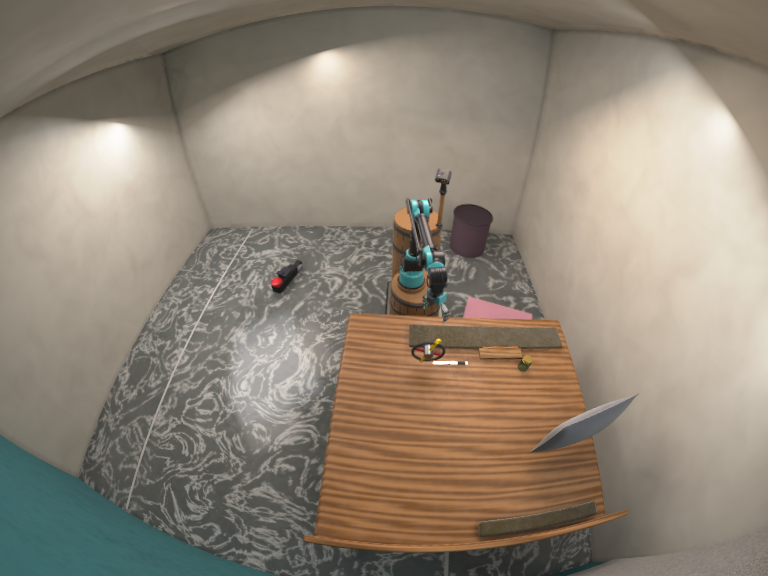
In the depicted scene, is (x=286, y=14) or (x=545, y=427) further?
(x=286, y=14)

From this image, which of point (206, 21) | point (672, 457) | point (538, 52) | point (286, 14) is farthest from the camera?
point (538, 52)

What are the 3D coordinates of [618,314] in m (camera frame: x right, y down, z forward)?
(1.600, 0.181, 1.634)

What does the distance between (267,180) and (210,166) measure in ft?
2.824

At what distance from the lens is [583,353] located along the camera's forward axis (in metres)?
2.037

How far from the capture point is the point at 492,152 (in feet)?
10.073

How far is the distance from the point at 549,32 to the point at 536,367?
3190 mm

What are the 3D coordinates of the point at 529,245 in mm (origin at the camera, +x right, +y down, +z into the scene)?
(1708, -499, 3259)

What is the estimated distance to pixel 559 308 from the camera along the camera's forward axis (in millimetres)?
2509

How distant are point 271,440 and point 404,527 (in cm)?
132.1

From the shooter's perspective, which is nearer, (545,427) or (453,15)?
(545,427)

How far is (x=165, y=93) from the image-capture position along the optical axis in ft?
8.104

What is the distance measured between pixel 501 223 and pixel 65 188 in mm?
4878

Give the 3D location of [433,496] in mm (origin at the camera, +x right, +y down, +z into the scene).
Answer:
(232, 975, 1174)

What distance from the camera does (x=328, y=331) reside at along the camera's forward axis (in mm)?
2740

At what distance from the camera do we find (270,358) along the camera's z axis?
2518 mm

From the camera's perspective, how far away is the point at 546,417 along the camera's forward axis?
1.421m

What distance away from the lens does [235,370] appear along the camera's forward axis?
241.2 cm

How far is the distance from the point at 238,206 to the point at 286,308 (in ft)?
6.217

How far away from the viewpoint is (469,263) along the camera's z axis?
3411 mm

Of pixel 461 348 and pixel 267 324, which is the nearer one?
pixel 461 348

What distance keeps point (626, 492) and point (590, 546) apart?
598mm

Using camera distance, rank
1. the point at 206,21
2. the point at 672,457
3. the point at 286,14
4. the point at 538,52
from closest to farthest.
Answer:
the point at 672,457
the point at 206,21
the point at 286,14
the point at 538,52
